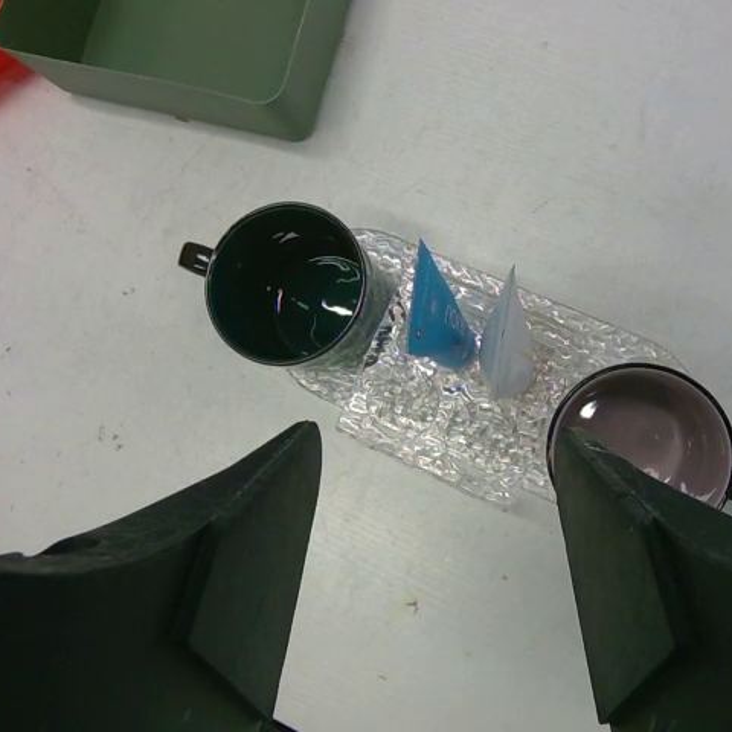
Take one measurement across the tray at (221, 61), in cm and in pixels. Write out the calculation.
Real size ≈ 19.6 cm
Edge pixels: (37, 70), (328, 70)
Size in the image = 328 − 37 = 291 px
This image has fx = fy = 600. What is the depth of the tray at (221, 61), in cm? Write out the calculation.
Distance from the camera = focal length × real size ÷ size in the image = 600 × 19.6 ÷ 291 = 40.4 cm
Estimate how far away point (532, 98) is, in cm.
40.0
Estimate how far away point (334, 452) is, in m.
0.40
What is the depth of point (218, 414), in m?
0.41
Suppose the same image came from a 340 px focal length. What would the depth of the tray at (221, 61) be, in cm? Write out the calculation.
Distance from the camera = focal length × real size ÷ size in the image = 340 × 19.6 ÷ 291 = 22.9 cm
